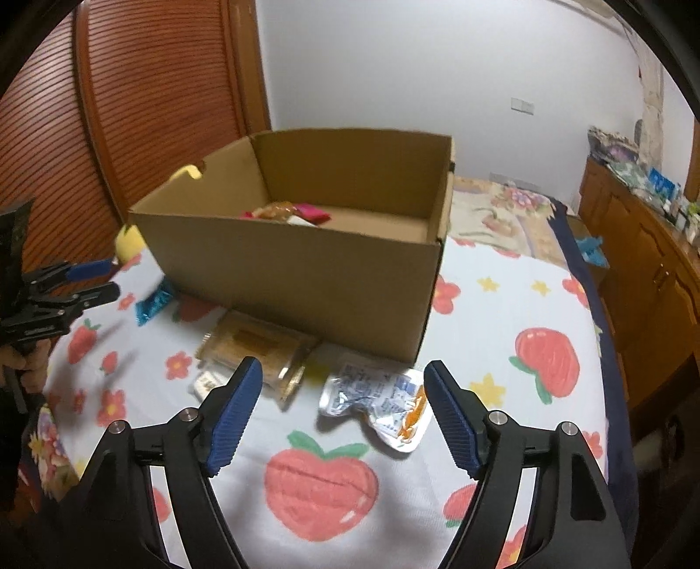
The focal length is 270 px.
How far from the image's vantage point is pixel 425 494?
135mm

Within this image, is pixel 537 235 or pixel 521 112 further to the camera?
pixel 521 112

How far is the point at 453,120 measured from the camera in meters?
1.49

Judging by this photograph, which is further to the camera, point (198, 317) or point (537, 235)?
point (537, 235)

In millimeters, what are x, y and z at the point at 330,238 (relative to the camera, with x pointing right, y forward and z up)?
(-6, 139, 27)

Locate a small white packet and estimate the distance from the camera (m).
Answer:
(205, 383), 0.191 m

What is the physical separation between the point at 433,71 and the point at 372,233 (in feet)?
5.75

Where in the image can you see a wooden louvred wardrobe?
[144,88]

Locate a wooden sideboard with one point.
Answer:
[647,263]

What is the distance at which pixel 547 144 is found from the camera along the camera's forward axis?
127.5cm

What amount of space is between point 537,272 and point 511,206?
916mm

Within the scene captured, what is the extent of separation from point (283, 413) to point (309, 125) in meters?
2.21

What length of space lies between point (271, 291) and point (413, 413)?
138 mm

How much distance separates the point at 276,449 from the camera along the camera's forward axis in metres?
0.17

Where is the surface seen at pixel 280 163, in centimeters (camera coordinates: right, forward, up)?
(-9.7, 37.7, 19.5)

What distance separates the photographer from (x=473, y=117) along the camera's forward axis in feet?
4.62

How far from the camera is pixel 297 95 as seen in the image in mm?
1700

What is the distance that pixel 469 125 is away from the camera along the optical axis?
146.3cm

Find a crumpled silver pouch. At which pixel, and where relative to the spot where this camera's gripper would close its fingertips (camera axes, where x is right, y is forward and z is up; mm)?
[376, 401], offset (22, 45, -40)

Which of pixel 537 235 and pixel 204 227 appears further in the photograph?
pixel 537 235

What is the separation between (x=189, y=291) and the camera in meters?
0.28
